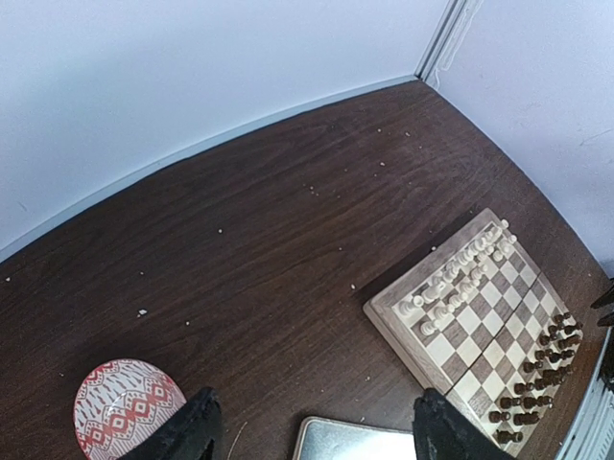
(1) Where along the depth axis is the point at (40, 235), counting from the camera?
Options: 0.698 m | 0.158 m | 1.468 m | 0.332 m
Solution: 0.332 m
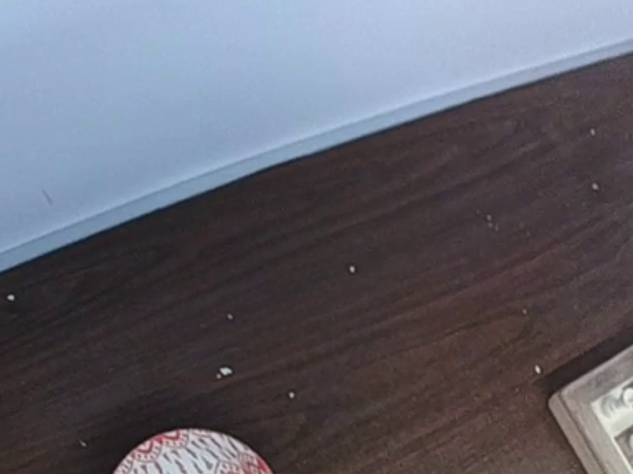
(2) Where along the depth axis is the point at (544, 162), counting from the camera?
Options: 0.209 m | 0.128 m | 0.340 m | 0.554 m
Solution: 0.554 m
